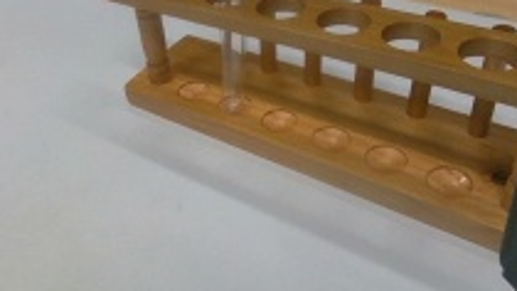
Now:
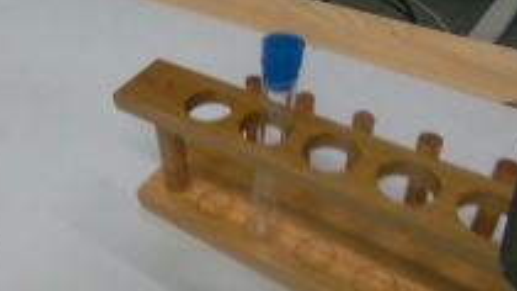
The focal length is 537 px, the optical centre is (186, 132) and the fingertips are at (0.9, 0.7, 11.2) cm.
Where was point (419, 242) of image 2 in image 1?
[371, 107]
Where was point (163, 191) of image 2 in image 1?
[147, 84]
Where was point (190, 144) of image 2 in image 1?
[171, 43]
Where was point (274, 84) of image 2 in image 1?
out of view
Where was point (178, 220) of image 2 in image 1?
[161, 109]
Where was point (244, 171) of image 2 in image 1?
[220, 67]
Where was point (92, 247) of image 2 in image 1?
[84, 135]
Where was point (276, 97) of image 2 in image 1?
out of view
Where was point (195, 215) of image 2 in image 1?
[175, 100]
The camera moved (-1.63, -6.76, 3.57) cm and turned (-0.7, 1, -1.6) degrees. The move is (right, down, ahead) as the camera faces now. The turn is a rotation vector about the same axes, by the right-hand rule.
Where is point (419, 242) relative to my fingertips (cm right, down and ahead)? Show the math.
Same point in image 1: (371, 107)
Lens distortion: small
Without the rotation = (371, 107) rotated by (0.7, -1, 1.6) degrees = (361, 106)
Disparity in y = 106 - 242 = -136 px
Pixels from centre = 106 - 132 = -26 px
Depth = (focal length * move down - pixels from centre * move ahead) / disparity = (537 * (-6.76) - (-26) * 3.57) / (-136) = (-3630.12 - (-92.82)) / (-136) = -3537.3 / (-136) = 26.0 cm
Right of the camera = (x - centre x) * depth / focal length = (419 - 186) * 26.0 / 537 = 11.3 cm
Down from the camera = (y - centre y) * depth / focal length = (242 - 132) * 26.0 / 537 = 5.3 cm
Offset = (right, down, depth) - fingertips = (11.3, 5.3, 26.0) - (0.9, 0.7, 11.2) = (10.4, 4.6, 14.8) cm
Between the fingers? no
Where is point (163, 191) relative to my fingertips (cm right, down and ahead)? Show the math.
Same point in image 1: (147, 84)
Lens distortion: small
Without the rotation = (147, 84) rotated by (0.7, -1, 1.6) degrees = (139, 76)
Disparity in y = 76 - 191 = -115 px
Pixels from centre = 76 - 132 = -56 px
Depth = (focal length * move down - pixels from centre * move ahead) / disparity = (537 * (-6.76) - (-56) * 3.57) / (-115) = (-3630.12 - (-199.92)) / (-115) = -3430.2 / (-115) = 29.8 cm
Right of the camera = (x - centre x) * depth / focal length = (163 - 186) * 29.8 / 537 = -1.3 cm
Down from the camera = (y - centre y) * depth / focal length = (191 - 132) * 29.8 / 537 = 3.3 cm
Offset = (right, down, depth) - fingertips = (-1.3, 3.3, 29.8) - (0.9, 0.7, 11.2) = (-2.2, 2.6, 18.6) cm
Between the fingers? no
